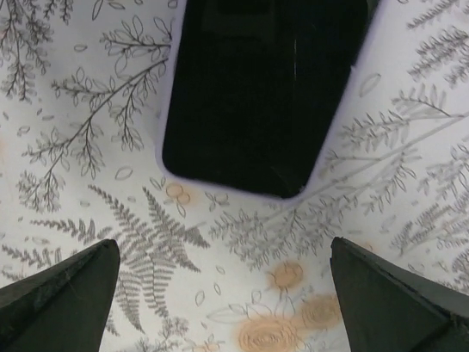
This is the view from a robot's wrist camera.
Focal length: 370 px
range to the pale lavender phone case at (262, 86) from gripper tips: 6.9 cm.
